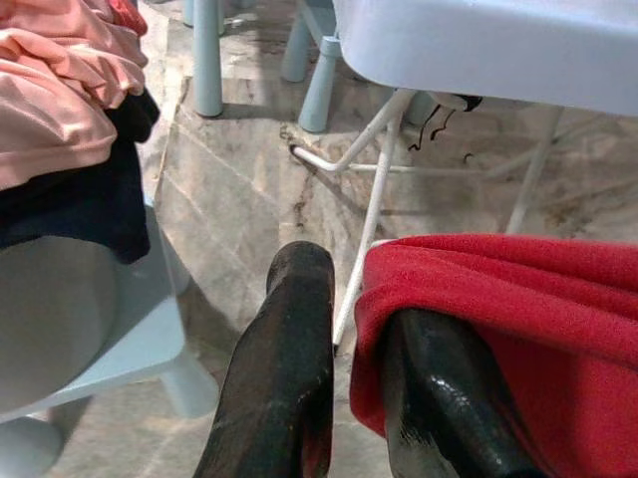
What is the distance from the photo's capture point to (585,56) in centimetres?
19.1

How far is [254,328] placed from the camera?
0.221ft

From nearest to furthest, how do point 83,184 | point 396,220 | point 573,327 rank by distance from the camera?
1. point 573,327
2. point 83,184
3. point 396,220

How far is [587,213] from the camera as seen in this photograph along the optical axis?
116.5 centimetres

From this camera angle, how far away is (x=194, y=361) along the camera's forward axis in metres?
0.592

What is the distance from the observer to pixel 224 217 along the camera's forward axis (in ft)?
3.059

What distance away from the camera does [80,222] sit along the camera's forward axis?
0.276 m

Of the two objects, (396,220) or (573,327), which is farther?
(396,220)

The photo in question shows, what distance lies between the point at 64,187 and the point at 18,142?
2.26 inches

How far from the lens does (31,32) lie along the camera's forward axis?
25.4 cm

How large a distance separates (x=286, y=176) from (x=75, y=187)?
30.78 inches

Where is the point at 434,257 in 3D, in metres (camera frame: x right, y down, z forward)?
(0.023, 0.004, 0.083)

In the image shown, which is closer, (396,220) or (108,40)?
(108,40)

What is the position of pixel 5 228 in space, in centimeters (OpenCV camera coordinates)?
(-19.2, -0.6, 24.4)

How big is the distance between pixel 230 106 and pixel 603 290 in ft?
3.859

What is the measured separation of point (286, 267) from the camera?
8.4cm

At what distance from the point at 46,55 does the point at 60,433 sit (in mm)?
643

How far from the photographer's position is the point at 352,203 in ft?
3.380

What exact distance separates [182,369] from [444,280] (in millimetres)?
561

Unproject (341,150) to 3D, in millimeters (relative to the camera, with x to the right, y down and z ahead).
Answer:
(55, -244, 1132)

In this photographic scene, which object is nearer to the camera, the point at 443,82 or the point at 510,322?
the point at 510,322

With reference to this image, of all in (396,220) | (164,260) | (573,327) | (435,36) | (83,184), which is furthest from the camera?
(396,220)

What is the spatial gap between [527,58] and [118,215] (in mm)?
281
